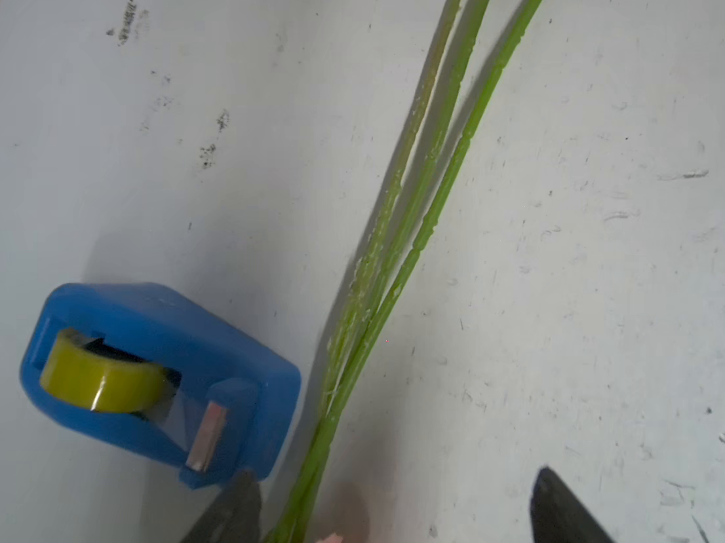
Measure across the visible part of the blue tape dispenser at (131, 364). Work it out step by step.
Real span ≈ 12.2 cm
Edge pixels: (39, 320), (284, 438)
Apparent span = √((284 - 39)² + (438 - 320)²) = 272 px
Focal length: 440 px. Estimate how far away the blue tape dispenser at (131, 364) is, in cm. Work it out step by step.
Depth = focal length · real span / apparent span = 440 · 12.2 / 272 = 19.7 cm
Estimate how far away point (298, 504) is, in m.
0.19
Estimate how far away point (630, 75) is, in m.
0.19
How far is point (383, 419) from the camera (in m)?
0.19
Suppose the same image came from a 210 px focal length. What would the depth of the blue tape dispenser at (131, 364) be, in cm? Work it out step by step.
Depth = focal length · real span / apparent span = 210 · 12.2 / 272 = 9.4 cm
